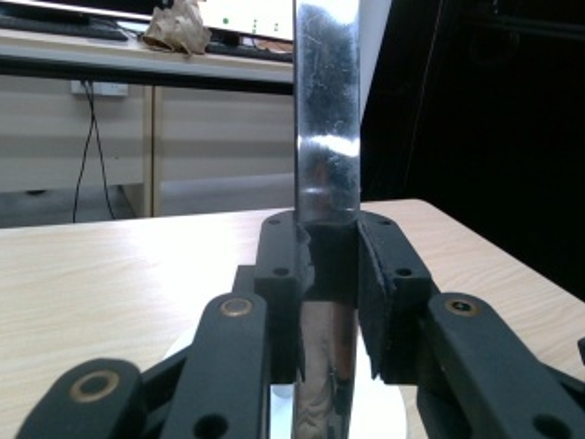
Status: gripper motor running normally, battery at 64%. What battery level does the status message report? 64%
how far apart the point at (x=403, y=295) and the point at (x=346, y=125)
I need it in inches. That's roughly 1.7 inches.
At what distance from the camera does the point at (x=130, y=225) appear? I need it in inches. The depth is 20.7 inches.
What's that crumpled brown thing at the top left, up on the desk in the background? A crumpled bag
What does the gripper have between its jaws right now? It is holding a long, flat, shiny metal object upright.
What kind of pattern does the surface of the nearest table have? It has a light wood-grain pattern.
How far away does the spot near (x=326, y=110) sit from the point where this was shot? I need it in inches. It's 3.8 inches away.
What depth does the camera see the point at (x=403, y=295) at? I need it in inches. 3.0 inches, roughly.
